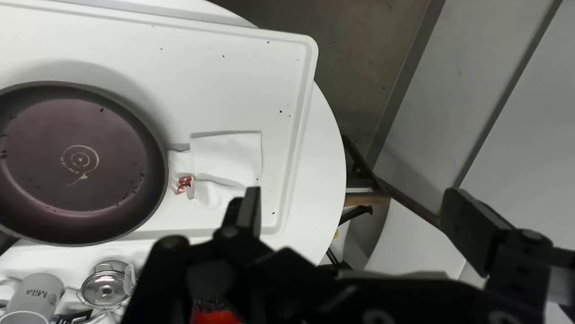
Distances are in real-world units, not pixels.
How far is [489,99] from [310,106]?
2.332 ft

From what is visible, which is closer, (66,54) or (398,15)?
(66,54)

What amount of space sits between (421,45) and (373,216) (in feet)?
2.420

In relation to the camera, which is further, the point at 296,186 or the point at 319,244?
the point at 319,244

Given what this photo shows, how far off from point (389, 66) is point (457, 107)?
0.435 metres

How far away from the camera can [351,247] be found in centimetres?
146.5

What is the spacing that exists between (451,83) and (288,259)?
1.292 m

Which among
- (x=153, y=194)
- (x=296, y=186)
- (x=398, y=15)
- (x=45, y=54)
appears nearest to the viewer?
(x=45, y=54)

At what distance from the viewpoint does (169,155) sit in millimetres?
628

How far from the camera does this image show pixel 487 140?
1027 millimetres

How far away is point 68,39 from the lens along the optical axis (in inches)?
20.26

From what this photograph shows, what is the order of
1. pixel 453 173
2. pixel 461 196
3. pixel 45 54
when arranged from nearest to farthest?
pixel 461 196
pixel 45 54
pixel 453 173

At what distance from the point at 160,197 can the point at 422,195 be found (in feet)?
3.248

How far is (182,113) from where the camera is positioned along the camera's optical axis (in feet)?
2.000

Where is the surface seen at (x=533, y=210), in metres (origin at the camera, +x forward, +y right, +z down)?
(0.873, 0.653, 0.127)

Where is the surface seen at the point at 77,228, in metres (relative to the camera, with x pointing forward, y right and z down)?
(0.630, -0.400, 0.127)

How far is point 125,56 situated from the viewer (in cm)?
54.4

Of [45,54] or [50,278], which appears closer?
[45,54]

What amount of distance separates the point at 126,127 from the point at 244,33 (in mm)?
266

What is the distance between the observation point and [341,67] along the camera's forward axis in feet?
4.726

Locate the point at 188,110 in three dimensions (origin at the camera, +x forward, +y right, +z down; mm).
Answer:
(610, -182, -96)

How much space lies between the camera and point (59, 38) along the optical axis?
51.1 cm

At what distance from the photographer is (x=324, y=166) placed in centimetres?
73.4
